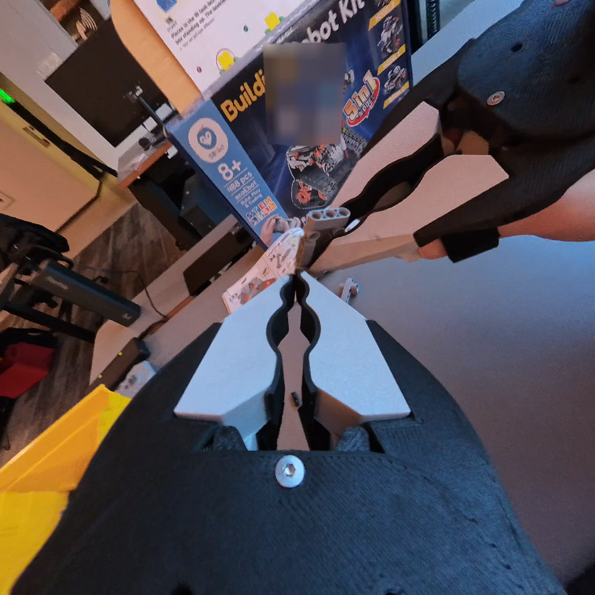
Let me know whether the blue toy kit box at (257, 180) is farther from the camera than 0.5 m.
No.
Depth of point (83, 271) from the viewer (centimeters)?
333.1 cm.
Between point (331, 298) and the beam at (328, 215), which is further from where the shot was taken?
The beam at (328, 215).
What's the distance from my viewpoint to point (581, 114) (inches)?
3.5 in.
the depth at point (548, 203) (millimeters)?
99 mm.
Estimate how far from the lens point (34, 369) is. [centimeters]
212.9 cm.
